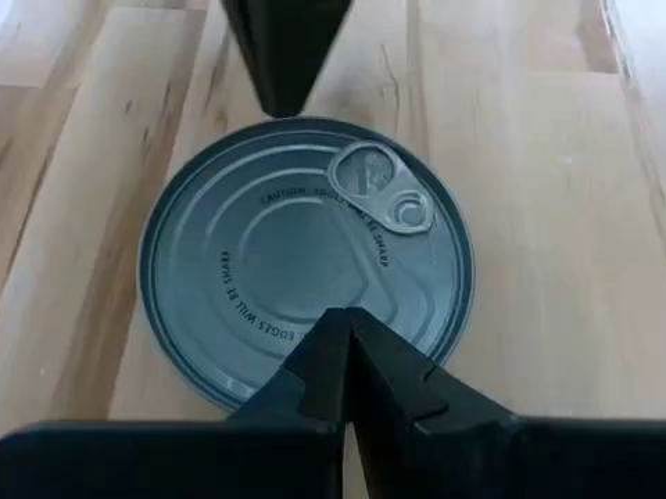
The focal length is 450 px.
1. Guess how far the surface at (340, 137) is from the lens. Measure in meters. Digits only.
0.130
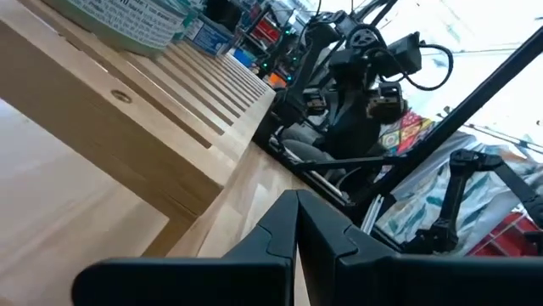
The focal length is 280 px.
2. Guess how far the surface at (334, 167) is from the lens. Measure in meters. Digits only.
0.778
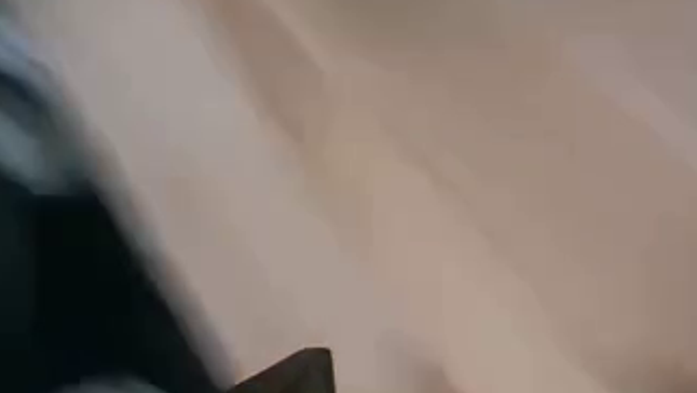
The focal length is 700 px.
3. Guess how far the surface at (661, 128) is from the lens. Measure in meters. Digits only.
0.128
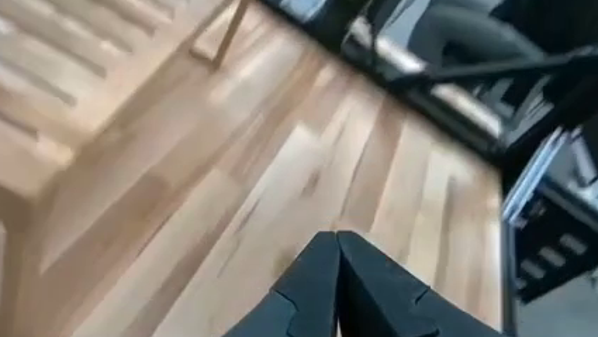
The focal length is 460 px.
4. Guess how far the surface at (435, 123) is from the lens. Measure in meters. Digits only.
0.738
